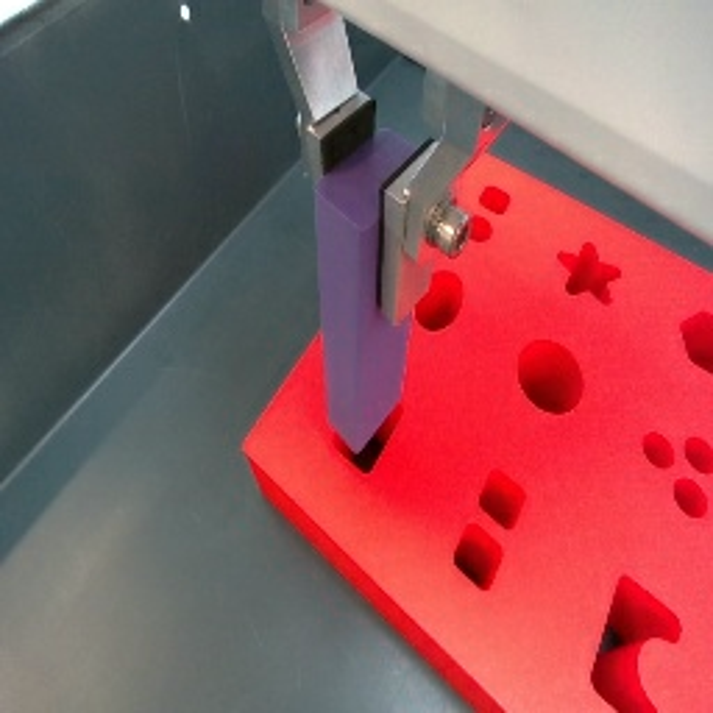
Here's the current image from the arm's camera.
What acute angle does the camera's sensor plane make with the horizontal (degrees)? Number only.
33
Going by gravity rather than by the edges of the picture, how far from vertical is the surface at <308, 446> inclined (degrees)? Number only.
90
